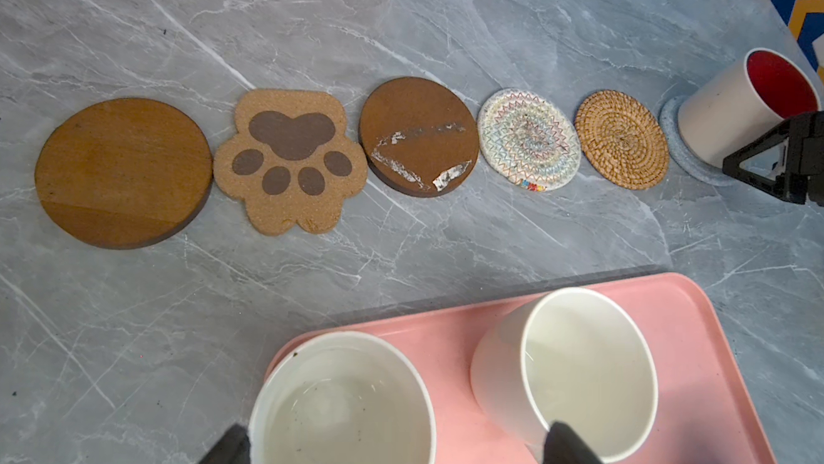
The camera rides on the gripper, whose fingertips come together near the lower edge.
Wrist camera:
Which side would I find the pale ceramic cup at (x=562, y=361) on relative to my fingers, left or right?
Right.
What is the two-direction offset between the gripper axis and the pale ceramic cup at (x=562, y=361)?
Right 115 mm, then down 131 mm.
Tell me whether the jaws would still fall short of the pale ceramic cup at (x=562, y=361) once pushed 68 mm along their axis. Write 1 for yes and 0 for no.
1
